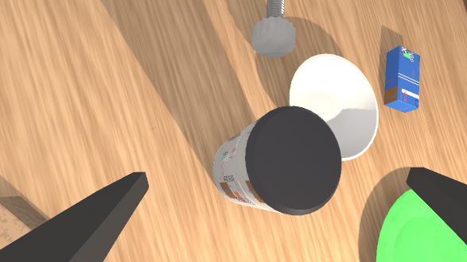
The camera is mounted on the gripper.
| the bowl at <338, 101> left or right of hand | right |
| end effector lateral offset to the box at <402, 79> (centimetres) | 20.2 right |
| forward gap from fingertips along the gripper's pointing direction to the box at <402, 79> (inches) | 10.4 |
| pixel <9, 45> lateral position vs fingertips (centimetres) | 20.9 left |
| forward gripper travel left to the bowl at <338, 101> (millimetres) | 227 |
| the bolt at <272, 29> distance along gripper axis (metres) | 0.189 |
